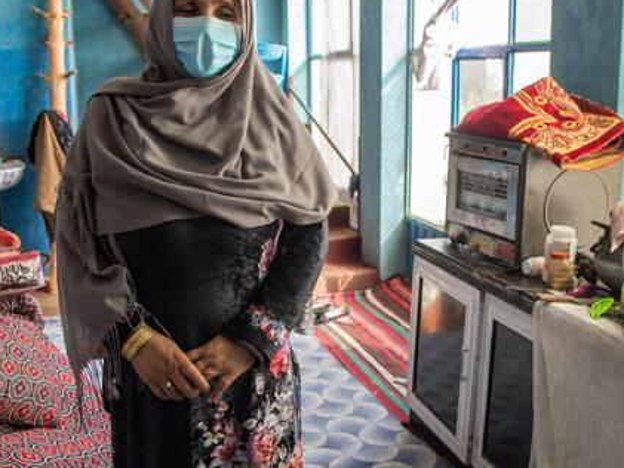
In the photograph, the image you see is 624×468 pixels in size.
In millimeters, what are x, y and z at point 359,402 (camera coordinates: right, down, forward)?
(204, 715, 3104)

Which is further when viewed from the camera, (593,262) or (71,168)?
(593,262)

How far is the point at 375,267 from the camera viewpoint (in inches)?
184

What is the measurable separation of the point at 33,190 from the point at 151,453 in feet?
12.8

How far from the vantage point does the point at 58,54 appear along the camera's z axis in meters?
4.61

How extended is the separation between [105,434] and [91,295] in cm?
131

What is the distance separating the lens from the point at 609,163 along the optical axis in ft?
7.05

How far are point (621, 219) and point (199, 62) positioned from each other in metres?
1.20

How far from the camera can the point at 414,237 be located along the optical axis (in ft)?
14.8

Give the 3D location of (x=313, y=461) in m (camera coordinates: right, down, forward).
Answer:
(0.01, 0.82, 2.64)

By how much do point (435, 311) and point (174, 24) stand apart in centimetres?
155

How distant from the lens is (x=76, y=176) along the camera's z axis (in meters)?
1.32

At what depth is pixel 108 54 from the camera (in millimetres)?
5892

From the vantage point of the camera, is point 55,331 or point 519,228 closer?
point 519,228

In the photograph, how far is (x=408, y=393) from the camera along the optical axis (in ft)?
9.16

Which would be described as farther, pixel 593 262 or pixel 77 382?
pixel 593 262

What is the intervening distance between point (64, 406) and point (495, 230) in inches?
61.5

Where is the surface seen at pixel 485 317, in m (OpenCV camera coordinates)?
(0.53, 0.26, 2.21)

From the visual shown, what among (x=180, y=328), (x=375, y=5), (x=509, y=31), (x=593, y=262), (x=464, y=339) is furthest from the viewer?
(x=375, y=5)

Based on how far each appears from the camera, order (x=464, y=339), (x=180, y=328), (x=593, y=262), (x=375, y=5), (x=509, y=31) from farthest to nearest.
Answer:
(x=375, y=5) > (x=509, y=31) > (x=464, y=339) > (x=593, y=262) > (x=180, y=328)

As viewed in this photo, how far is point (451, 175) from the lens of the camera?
8.25ft

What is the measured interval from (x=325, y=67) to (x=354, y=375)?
315cm

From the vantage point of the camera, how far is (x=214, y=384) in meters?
1.31
